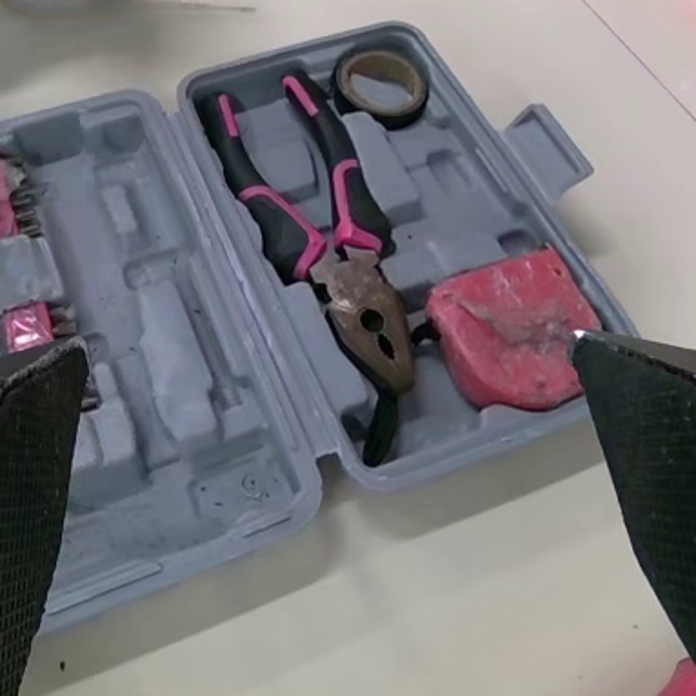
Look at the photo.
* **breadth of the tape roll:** 1.7 in
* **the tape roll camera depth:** 13.0 in
